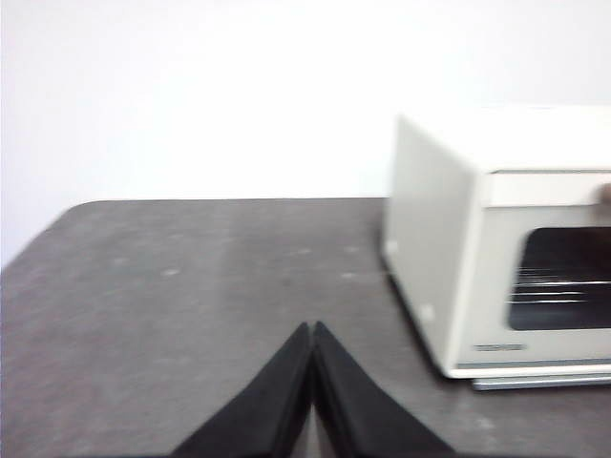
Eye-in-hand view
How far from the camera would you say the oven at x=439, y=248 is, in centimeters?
I'd say 34.4 centimeters.
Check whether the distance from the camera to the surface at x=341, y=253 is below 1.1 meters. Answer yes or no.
Yes
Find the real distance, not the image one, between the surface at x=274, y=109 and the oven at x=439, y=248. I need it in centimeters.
I'd say 44.2 centimeters.
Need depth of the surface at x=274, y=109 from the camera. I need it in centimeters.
Somewhere near 69.9 centimeters.
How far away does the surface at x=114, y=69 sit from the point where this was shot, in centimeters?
It's about 65.1 centimeters away.
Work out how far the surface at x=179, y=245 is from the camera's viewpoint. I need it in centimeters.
That's 59.9 centimeters.
